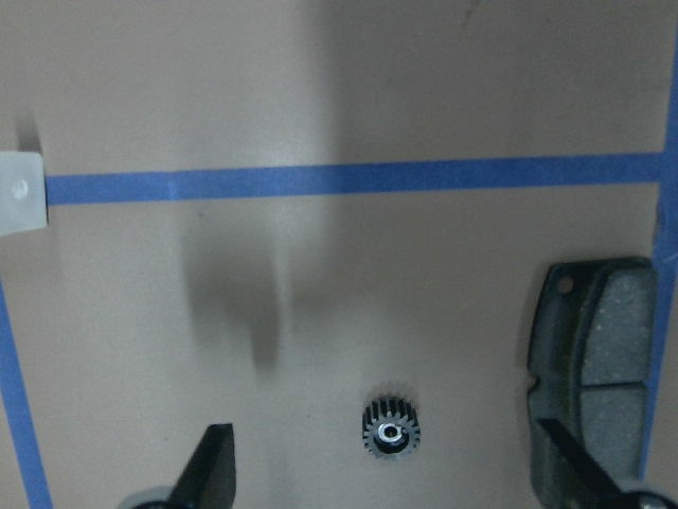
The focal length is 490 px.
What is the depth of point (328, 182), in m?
0.167
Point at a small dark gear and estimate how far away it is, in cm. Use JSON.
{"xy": [392, 432], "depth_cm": 18.9}
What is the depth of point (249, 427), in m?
0.193
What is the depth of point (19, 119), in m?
0.163
